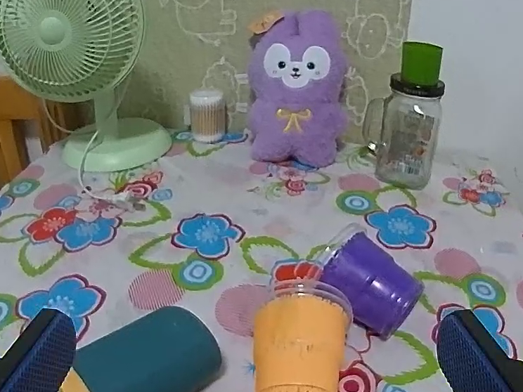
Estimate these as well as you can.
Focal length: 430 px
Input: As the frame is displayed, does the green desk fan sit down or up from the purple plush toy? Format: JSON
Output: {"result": "up"}
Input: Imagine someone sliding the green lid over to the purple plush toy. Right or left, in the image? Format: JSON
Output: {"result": "left"}
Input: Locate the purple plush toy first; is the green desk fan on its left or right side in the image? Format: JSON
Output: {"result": "left"}
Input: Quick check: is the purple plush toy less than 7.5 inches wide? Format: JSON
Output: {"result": true}
